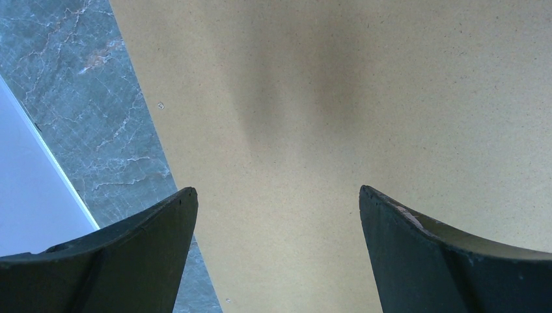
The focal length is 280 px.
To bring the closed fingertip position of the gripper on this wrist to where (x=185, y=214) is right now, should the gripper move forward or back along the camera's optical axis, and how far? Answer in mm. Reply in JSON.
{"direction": "back", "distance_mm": 21}

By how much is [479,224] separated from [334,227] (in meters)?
0.099

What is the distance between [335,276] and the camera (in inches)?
9.70

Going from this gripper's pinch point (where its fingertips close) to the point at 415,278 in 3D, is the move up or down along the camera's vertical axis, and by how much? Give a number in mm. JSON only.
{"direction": "down", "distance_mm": 19}

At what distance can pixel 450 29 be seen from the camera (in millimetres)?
146

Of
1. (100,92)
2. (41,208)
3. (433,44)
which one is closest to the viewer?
(433,44)

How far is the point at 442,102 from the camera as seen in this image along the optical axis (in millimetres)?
163

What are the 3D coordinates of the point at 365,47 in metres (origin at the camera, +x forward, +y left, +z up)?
(0.161, -0.049, 0.063)

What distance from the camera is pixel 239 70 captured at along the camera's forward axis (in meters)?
0.187

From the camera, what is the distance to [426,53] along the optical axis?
0.505ft

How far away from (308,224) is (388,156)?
8.5 centimetres

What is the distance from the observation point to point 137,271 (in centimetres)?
8.6

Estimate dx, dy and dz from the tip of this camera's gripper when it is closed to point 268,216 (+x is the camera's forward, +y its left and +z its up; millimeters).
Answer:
(87, 8, -31)

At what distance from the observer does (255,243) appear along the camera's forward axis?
25.5 centimetres

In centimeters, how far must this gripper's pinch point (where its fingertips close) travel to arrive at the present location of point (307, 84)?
7.4

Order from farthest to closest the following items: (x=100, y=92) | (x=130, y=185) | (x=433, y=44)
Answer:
(x=130, y=185) → (x=100, y=92) → (x=433, y=44)

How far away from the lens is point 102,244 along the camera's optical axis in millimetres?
74

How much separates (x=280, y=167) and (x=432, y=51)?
0.400 feet

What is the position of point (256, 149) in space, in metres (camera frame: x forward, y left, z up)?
(0.211, 0.018, 0.006)

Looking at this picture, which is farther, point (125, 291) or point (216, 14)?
point (216, 14)

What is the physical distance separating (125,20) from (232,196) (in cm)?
15.0

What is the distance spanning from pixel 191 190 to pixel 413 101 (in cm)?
13.6

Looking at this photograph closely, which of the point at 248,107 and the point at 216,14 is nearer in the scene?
the point at 216,14

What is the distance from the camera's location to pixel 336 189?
207 millimetres

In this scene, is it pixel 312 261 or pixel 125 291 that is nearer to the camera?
pixel 125 291

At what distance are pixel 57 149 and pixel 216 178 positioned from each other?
6.62 inches

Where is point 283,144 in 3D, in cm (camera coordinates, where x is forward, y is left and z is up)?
(20.3, -0.2, 0.9)
